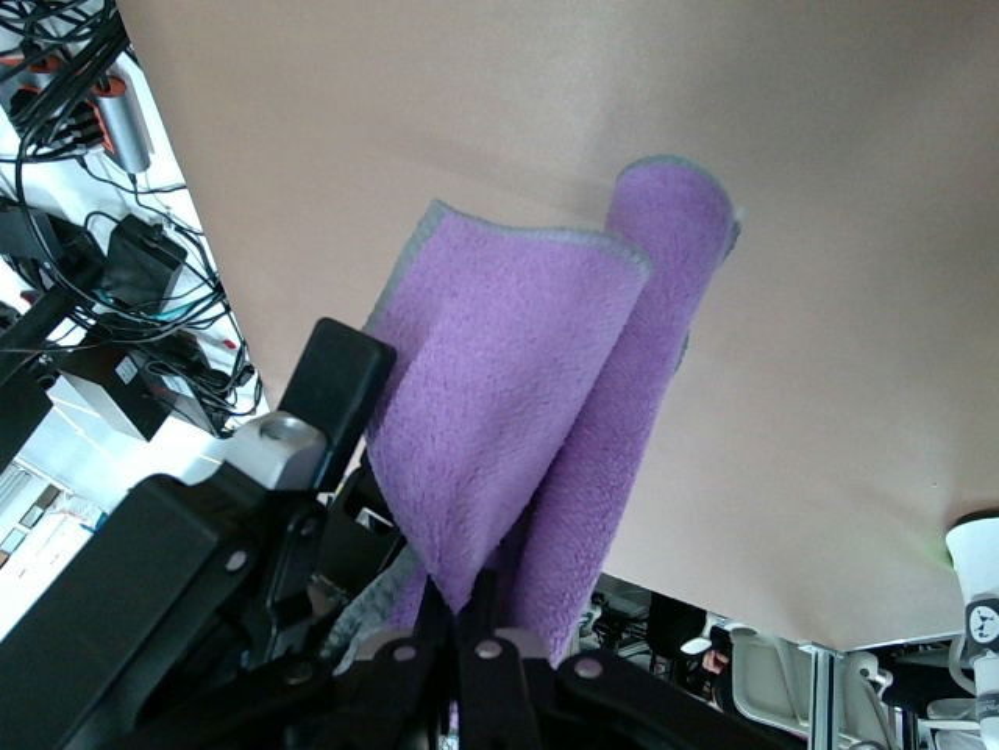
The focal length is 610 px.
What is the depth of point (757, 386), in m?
0.577
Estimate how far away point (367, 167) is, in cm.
52.5
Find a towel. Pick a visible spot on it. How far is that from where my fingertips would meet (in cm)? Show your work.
Where the fingertips would meet: at (463, 597), depth ≈ 16.4 cm
Towel: at (539, 339), depth ≈ 15.5 cm
Ahead = object depth - fingertip depth = 15.5 - 16.4 = -0.9 cm
Right of the fingertips ≈ 2.0 cm
Down from the fingertips ≈ -6.9 cm
Straight-line distance = sqrt(ahead^2 + right^2 + down^2) = sqrt((-0.9)^2 + 2.0^2 + (-6.9)^2) = 7.2 cm
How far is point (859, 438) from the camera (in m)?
0.586
